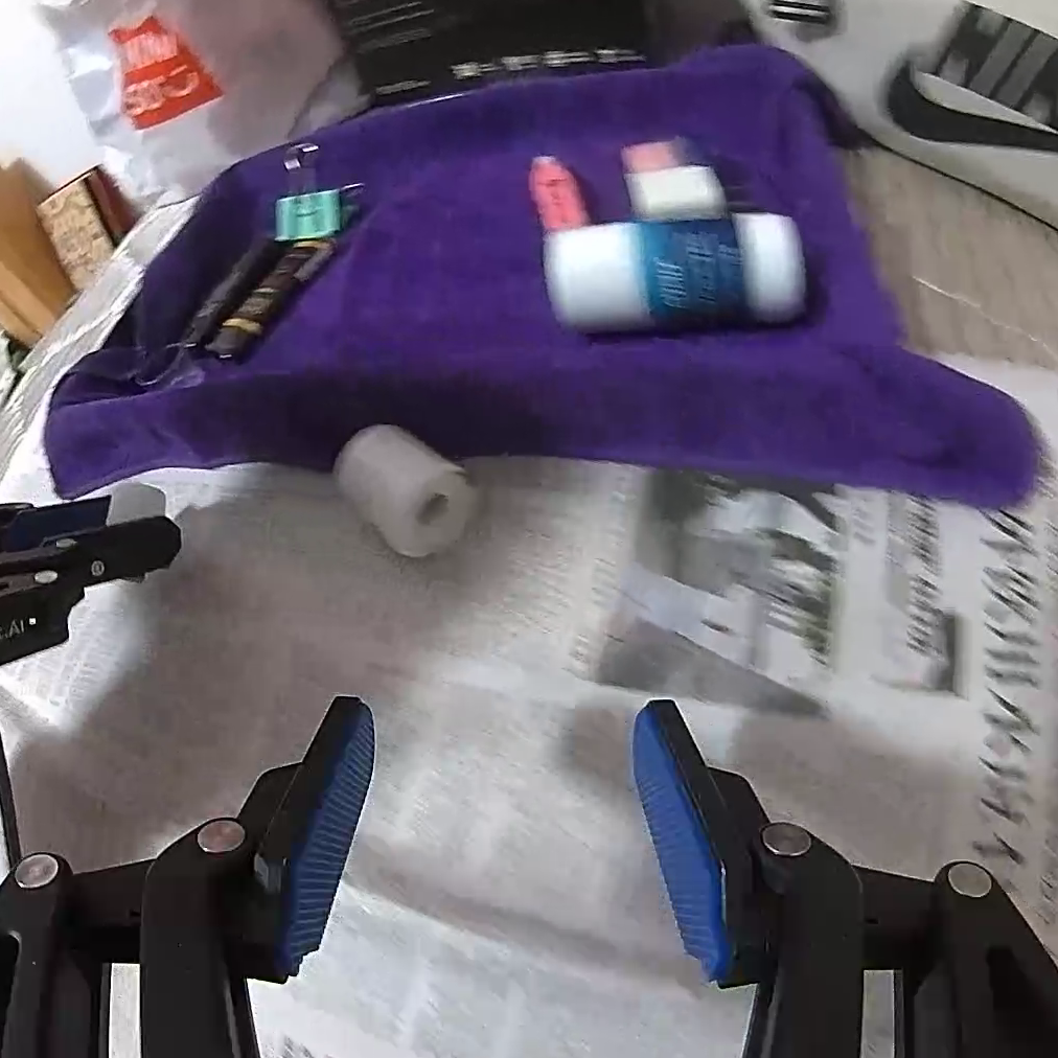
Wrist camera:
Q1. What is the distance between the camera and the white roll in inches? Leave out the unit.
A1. 7.0

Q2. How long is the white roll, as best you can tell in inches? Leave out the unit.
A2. 1.8

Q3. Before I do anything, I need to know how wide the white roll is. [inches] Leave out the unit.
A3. 1.1

